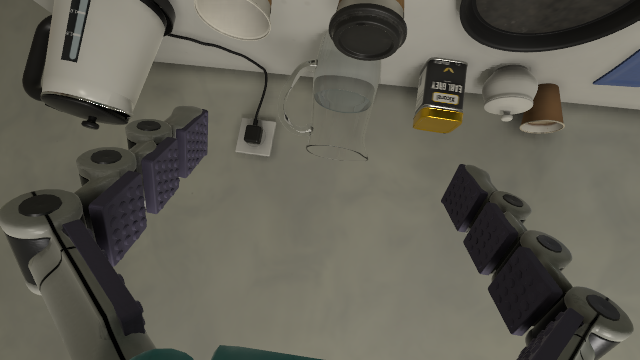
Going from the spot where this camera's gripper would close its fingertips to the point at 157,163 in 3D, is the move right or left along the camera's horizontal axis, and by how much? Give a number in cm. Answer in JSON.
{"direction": "left", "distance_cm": 5.8}

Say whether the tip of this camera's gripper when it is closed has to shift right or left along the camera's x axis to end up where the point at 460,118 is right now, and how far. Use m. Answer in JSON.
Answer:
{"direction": "right", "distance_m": 0.245}

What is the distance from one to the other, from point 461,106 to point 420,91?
0.273ft

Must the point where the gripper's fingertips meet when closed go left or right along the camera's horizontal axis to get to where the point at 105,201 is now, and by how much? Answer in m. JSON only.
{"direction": "left", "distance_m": 0.060}

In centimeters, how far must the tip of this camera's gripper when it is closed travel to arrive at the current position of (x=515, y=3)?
43.8

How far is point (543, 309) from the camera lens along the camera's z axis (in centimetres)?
9.1

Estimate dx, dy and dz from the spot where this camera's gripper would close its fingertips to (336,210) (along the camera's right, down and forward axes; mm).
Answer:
(30, 77, 539)

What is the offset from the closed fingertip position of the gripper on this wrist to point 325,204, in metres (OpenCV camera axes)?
(0.006, 0.064, 0.544)

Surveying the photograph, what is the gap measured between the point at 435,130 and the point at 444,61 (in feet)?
0.42

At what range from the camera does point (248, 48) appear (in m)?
0.66

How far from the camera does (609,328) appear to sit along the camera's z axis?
0.08 m

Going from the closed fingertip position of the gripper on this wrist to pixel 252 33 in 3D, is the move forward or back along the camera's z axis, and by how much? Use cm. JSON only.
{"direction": "forward", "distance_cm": 26.7}

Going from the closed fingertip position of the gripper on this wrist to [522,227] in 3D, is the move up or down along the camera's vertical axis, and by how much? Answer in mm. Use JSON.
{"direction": "down", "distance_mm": 27}

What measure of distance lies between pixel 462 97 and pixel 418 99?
0.08 metres

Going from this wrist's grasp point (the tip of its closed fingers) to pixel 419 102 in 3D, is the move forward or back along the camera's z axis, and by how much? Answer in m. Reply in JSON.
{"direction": "forward", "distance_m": 0.456}

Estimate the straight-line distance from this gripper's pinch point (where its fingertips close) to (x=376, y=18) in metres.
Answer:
0.24

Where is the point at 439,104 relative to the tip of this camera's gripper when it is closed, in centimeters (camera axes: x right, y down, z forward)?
(20.9, -12.5, 41.9)

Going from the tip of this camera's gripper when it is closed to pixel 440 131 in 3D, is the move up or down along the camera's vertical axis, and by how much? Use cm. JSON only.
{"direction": "up", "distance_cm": 8.6}

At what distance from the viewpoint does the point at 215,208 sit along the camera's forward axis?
0.72 meters

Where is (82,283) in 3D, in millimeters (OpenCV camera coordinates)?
(-46, 20, 61)
